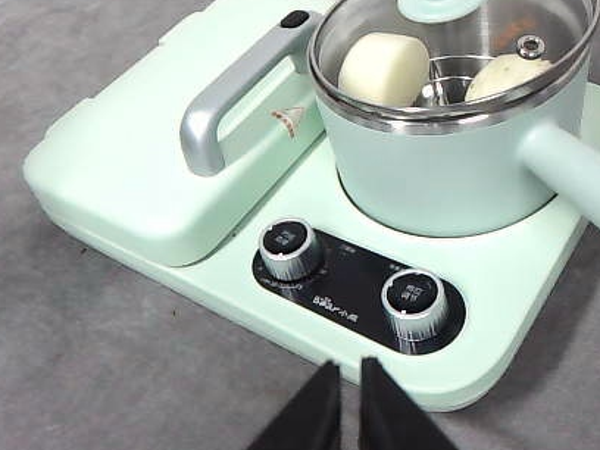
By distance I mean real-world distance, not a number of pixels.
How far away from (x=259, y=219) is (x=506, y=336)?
0.171 metres

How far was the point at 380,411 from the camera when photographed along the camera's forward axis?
0.099m

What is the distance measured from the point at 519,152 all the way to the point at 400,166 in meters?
0.061

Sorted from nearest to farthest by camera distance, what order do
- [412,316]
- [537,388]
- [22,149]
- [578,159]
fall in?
[578,159] → [412,316] → [537,388] → [22,149]

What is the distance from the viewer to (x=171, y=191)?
16.15 inches

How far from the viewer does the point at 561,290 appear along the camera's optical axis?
39.7 centimetres

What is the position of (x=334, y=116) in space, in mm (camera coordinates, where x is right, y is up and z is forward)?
(18, 57, 351)

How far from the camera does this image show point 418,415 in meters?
0.098

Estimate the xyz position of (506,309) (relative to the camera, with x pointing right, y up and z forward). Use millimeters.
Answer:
(106, -44, 336)

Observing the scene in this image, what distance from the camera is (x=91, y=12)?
795mm

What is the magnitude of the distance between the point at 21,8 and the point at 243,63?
54.8 cm

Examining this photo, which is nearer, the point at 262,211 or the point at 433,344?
the point at 433,344

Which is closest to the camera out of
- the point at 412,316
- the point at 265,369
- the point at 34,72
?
the point at 412,316

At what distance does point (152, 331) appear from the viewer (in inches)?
17.90

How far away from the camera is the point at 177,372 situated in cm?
42.7

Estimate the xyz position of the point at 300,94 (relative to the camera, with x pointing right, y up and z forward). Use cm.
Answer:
(0.1, 8.7, 44.5)

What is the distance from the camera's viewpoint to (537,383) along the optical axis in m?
0.362

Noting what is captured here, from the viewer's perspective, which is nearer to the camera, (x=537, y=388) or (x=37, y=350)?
(x=537, y=388)

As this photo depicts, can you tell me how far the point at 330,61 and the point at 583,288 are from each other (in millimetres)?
206

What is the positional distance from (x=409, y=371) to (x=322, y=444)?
24.3 centimetres

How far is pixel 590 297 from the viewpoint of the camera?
0.389 metres

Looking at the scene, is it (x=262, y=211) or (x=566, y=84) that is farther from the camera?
(x=262, y=211)

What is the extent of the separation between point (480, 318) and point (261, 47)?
219 mm
